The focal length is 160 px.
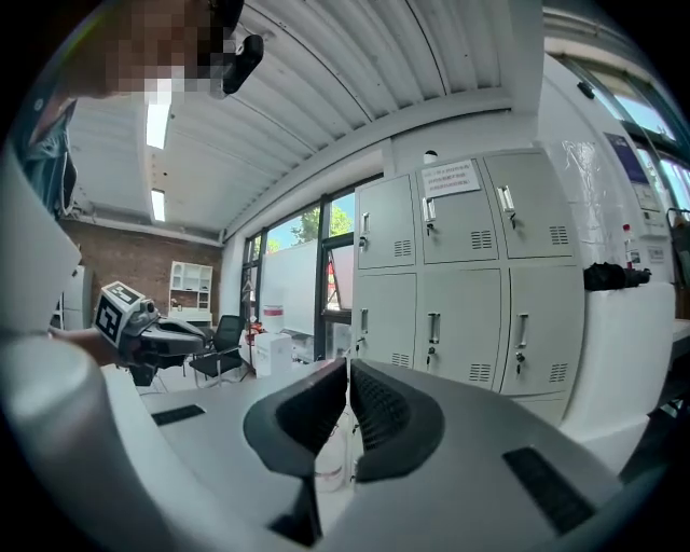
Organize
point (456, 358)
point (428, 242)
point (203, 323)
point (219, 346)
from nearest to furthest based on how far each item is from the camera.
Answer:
point (456, 358) < point (428, 242) < point (219, 346) < point (203, 323)

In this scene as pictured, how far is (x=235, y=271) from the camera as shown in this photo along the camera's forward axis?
359.7 cm

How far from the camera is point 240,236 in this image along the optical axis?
12.144 feet

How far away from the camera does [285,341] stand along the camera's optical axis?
164.2 centimetres

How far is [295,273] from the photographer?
2.372 meters

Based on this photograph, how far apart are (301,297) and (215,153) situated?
2322 millimetres

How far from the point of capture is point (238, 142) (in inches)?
55.63

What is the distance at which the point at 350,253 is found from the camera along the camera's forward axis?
6.025 ft

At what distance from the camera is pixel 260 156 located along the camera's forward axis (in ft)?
5.653

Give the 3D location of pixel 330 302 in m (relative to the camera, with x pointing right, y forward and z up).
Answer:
(-0.208, 1.961, -0.318)

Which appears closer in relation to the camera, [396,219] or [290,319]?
[396,219]

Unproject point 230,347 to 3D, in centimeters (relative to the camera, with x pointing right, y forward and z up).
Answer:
(-147.1, 168.5, -89.5)

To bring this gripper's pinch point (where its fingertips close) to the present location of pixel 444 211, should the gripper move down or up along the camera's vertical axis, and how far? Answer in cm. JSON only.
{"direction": "up", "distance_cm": 30.9}

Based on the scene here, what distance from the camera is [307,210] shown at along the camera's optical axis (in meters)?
2.420

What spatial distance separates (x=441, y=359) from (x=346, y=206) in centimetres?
191.7

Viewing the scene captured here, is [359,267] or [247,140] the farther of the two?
[247,140]

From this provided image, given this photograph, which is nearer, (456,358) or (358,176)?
(456,358)

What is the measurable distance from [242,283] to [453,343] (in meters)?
4.429

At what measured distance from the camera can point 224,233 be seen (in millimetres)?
4034

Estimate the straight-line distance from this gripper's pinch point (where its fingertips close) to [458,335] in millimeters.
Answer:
575

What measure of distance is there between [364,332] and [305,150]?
2.196 m

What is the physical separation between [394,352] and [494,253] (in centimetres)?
53.3

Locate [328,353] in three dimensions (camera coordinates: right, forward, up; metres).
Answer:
(-0.238, 1.900, -0.953)

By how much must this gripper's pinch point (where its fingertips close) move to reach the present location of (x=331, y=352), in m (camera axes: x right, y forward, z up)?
(-0.188, 1.772, -0.873)

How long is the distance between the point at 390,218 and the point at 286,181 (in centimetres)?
211.7

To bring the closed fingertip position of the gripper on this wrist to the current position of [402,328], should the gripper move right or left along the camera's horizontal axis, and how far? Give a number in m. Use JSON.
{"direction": "right", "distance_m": 0.228}

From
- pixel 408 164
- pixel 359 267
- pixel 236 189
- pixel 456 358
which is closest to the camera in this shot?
pixel 456 358
